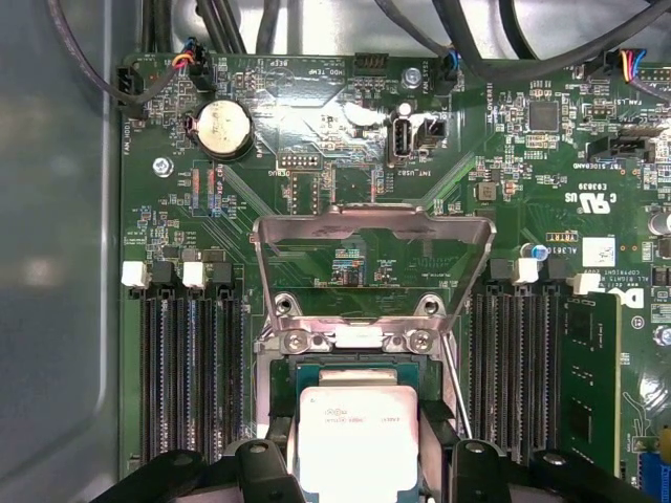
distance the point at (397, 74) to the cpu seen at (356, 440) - 13.7 cm
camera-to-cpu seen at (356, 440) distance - 14.5 cm
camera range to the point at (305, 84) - 15.9 cm
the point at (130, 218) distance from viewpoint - 15.8 cm
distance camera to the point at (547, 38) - 17.5 cm
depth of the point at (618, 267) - 16.2 cm
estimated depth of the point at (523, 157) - 16.1 cm
